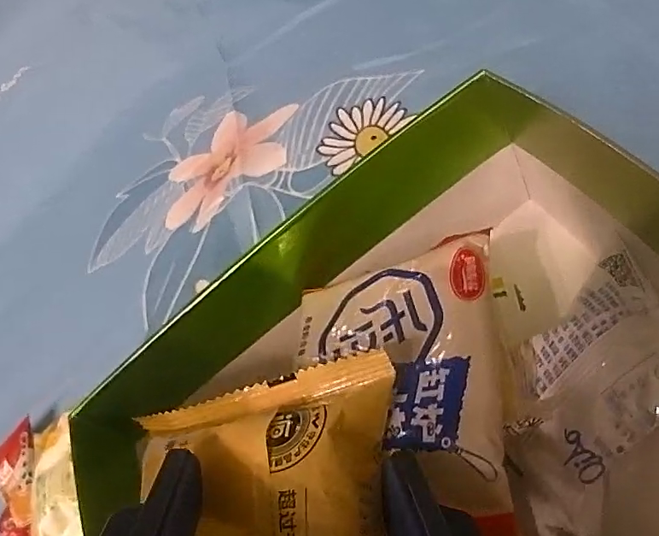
point [557, 48] or point [393, 318] nearer camera:
Point [393, 318]
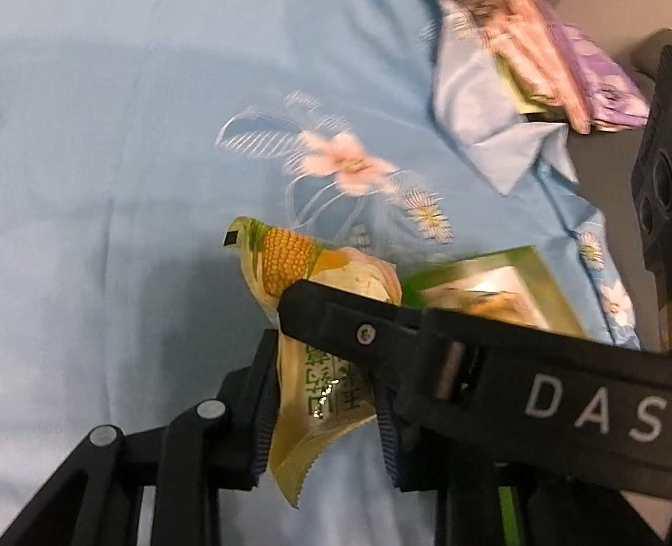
the snack pack seen at [320, 405] or the blue flowered sheet seen at [65, 158] nearer camera:
The snack pack
